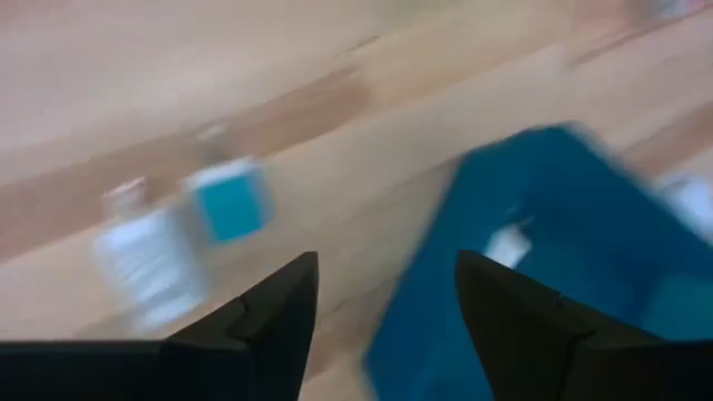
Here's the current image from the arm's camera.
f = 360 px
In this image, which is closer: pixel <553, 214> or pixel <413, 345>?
pixel <413, 345>
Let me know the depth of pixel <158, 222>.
~149mm
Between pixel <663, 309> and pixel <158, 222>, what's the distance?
~383mm
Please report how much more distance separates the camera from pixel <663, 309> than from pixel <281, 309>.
~232mm
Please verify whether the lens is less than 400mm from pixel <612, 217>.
yes
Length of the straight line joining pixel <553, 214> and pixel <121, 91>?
~274mm
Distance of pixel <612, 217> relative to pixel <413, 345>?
~171mm
